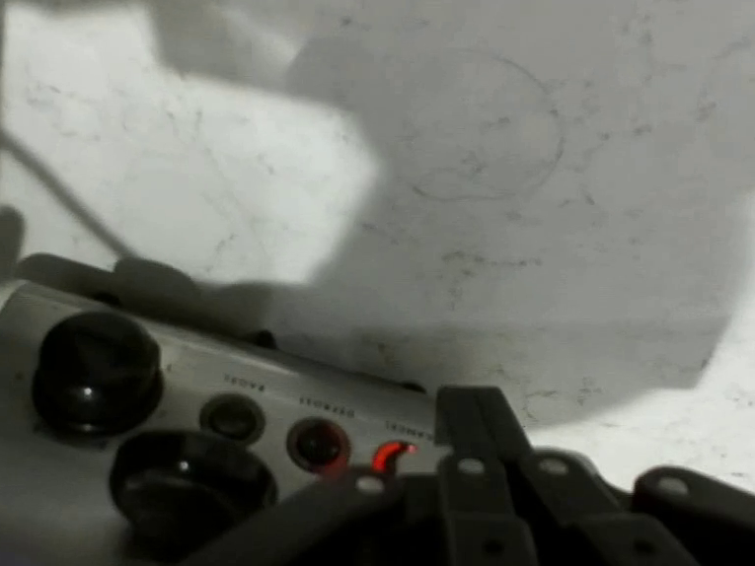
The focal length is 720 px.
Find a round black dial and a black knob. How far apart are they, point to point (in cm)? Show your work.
Round black dial: pixel (96, 376), depth ≈ 16.2 cm
Black knob: pixel (187, 488), depth ≈ 13.9 cm
Difference across the image ≈ 3.3 cm
Depth difference = 16.2 − 13.9 = 2.3 cm
Total distance = √(difference across the image² + depth difference²) = √(3.3² + 2.3²) = 4.0 cm
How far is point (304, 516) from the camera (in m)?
0.111
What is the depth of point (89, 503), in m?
0.159
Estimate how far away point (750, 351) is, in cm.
19.8
